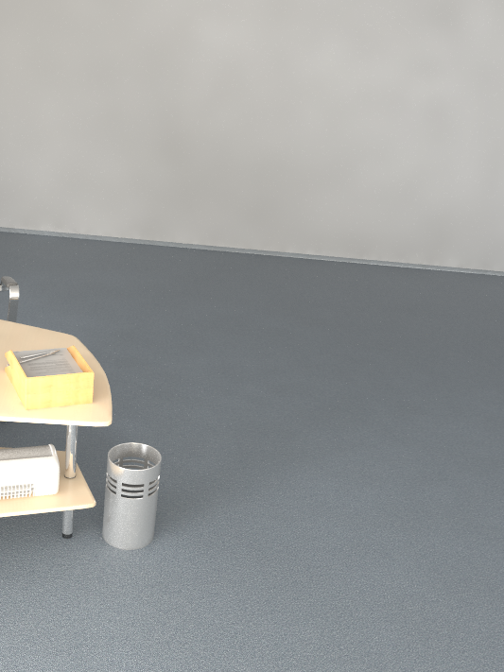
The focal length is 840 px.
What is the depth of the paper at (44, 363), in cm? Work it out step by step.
Edge pixels: (13, 352), (82, 372)
Physical span ~ 24.7 cm
Span in pixels = sqrt((82 - 13)**2 + (372 - 352)**2) = 72 px
Depth = focal length * physical span / span in pixels = 840 * 24.7 / 72 = 288.2 cm
